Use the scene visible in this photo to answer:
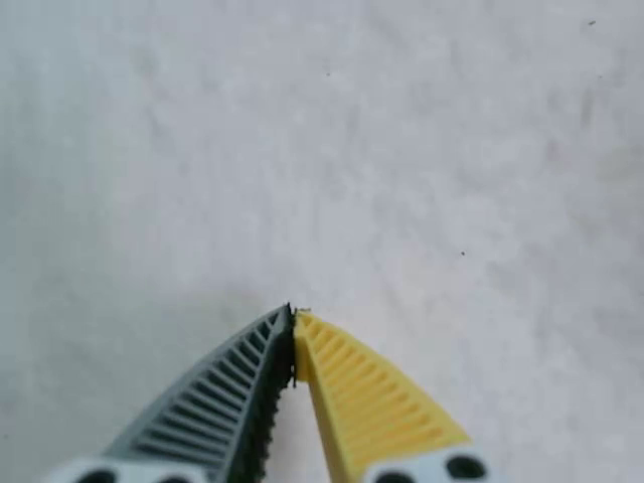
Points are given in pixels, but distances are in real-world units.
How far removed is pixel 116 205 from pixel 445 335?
0.117m

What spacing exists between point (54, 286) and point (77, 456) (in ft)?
0.176

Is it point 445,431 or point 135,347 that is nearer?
point 445,431

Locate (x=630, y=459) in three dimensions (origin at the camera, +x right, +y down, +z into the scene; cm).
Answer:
(9.1, 6.4, 13.3)

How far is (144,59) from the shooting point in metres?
0.166

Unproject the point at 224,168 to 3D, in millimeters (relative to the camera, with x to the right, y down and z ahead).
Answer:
(-34, -26, 156)

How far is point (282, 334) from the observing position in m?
0.115

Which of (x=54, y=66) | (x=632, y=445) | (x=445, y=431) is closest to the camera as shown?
(x=445, y=431)

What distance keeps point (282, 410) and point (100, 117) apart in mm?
119

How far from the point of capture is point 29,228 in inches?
6.08

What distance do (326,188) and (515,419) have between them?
0.093 m

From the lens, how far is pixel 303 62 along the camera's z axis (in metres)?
0.164

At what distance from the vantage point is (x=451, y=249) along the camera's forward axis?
148 mm

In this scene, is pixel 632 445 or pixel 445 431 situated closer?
pixel 445 431

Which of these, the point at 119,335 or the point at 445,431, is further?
the point at 119,335

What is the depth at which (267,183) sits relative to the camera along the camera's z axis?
0.155 meters

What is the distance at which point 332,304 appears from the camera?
146 mm

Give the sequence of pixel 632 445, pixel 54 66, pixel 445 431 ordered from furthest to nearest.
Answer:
pixel 54 66, pixel 632 445, pixel 445 431

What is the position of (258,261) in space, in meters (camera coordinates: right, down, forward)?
(-0.021, 0.006, 0.149)

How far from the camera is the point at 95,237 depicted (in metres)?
0.153

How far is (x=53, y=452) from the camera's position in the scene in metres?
0.139

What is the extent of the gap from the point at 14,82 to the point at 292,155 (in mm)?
107
